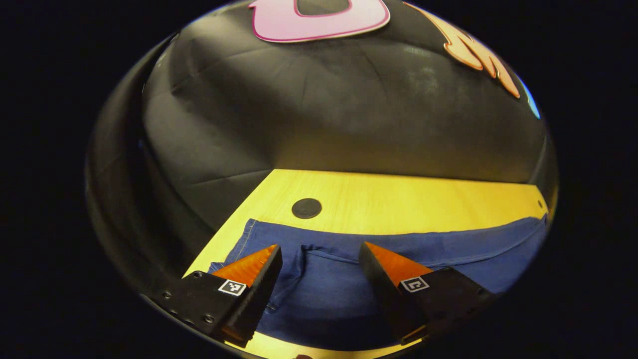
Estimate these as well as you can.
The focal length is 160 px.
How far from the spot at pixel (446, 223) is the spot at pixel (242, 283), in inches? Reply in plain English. The estimated distance from the spot at pixel (446, 223) to the spot at pixel (242, 283) is 12.6 in.
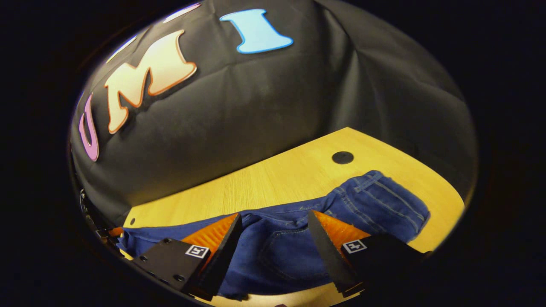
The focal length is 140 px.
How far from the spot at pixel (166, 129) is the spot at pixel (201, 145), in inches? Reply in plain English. The estimated distance from the spot at pixel (166, 129) to the spot at pixel (201, 145) is 5.2 in.
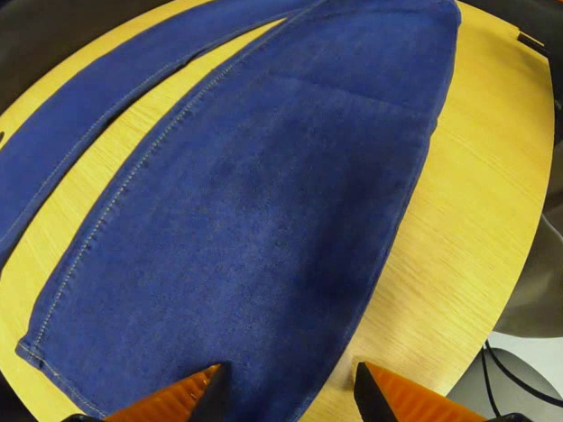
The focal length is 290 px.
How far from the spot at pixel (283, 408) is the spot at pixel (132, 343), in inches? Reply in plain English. The estimated distance from the spot at pixel (283, 408) to the spot at pixel (132, 343) is 4.0 in.
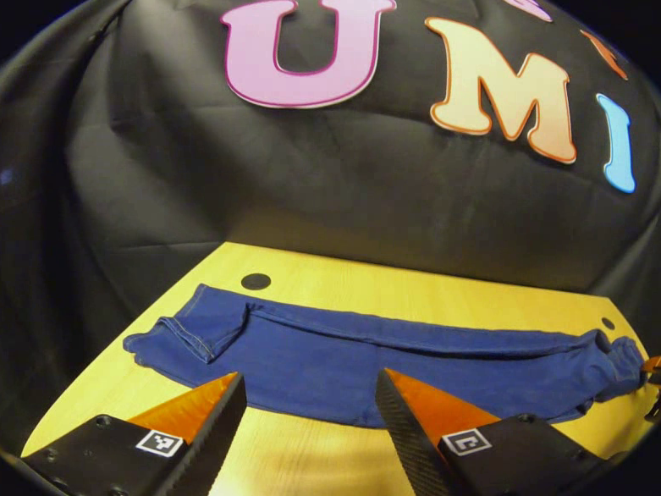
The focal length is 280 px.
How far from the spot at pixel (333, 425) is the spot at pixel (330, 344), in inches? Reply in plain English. The estimated distance from the spot at pixel (333, 425) to the spot at pixel (330, 344) is 5.5 in.
